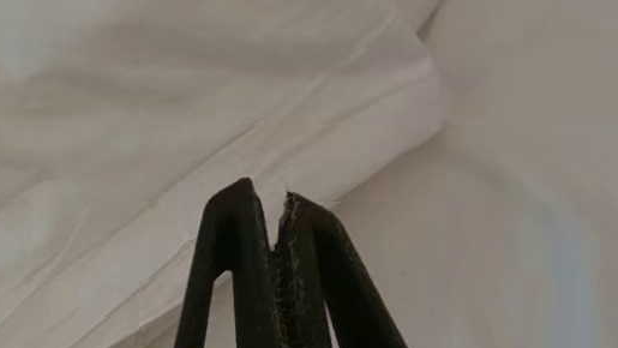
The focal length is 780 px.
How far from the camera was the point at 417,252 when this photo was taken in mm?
409

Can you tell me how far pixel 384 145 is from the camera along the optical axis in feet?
1.321

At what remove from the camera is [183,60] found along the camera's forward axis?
372mm

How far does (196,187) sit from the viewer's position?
0.383 meters

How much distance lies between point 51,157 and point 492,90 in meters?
0.241

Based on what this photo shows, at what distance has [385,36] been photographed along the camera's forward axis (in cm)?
39.3

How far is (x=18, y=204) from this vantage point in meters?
0.374

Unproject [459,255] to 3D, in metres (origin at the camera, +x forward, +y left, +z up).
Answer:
(0.402, -0.074, -0.042)

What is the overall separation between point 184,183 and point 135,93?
0.164ft

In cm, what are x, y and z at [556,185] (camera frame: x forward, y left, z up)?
(40.3, -12.1, -0.7)

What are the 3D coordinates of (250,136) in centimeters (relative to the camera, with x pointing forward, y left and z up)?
(38.8, 3.1, 1.8)

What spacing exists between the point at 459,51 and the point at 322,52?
11.3cm

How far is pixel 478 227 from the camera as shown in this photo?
0.406 m

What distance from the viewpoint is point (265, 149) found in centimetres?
38.9

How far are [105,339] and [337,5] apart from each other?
19.3 cm

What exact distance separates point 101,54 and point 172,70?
34 millimetres

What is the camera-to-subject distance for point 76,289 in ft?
1.198

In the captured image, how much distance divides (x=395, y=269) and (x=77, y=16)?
0.665ft
